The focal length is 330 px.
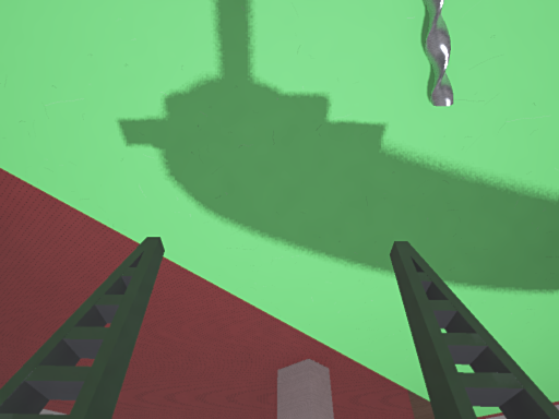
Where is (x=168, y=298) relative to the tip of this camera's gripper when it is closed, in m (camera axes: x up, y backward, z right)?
(-0.524, -1.872, -0.668)

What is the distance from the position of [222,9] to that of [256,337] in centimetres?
239.9

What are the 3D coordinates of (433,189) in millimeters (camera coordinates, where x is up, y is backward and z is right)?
(14, -232, 109)

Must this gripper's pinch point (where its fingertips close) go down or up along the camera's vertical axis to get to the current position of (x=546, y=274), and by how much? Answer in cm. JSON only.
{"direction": "down", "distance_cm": 4.6}

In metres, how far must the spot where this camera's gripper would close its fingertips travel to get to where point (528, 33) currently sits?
0.17

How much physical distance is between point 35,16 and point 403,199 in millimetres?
239

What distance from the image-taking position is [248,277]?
306 millimetres

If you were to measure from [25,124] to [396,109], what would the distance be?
0.22 meters

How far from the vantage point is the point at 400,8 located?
0.16 metres

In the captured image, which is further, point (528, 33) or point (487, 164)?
point (487, 164)

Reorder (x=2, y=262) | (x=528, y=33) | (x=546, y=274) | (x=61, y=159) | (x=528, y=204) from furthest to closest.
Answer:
(x=2, y=262), (x=546, y=274), (x=528, y=204), (x=61, y=159), (x=528, y=33)

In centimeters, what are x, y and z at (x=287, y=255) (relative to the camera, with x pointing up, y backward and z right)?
(-4.0, -28.4, 0.7)

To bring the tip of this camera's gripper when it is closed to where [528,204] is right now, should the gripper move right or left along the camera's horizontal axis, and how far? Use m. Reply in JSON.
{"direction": "right", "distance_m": 0.184}

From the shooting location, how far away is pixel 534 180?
22.7 centimetres

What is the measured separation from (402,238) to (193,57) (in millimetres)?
202

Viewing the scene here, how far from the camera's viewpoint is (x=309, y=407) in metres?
2.32

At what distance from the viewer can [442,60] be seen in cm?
16.3

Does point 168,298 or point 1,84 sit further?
point 168,298

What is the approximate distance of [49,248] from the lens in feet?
5.49

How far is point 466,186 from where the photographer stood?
230mm

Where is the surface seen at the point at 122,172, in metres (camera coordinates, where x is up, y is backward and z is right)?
(0.025, -0.224, -0.106)

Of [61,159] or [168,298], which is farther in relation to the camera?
[168,298]

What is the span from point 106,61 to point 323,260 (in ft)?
0.69

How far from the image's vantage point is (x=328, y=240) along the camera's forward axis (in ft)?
0.89

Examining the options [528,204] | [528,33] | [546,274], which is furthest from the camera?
[546,274]

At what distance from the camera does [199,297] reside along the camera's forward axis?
1.98 m

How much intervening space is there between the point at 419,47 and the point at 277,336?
2.36 metres
